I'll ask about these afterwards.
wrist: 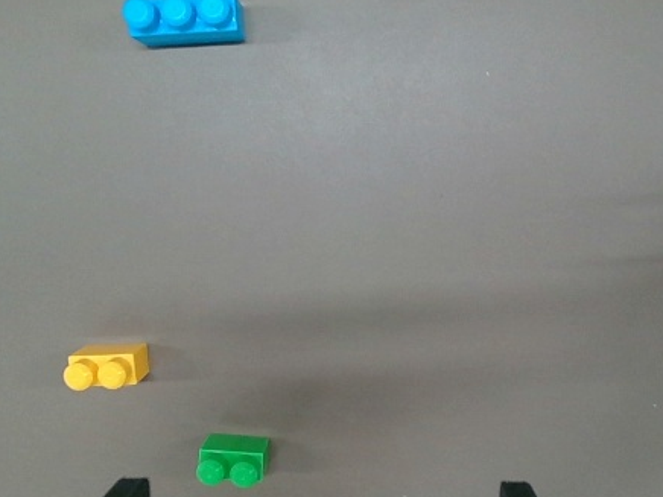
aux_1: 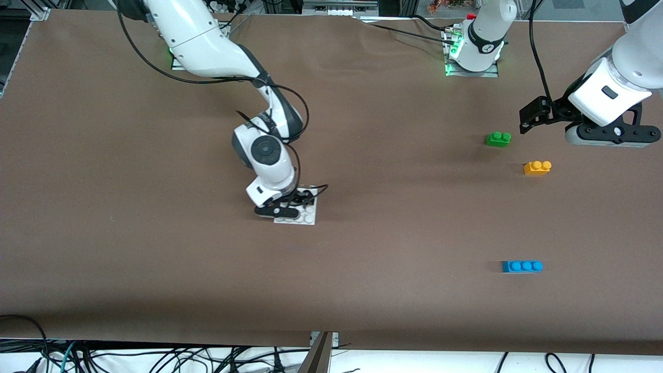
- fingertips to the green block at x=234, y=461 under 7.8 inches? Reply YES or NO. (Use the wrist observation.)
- NO
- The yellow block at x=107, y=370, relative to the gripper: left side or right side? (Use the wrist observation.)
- left
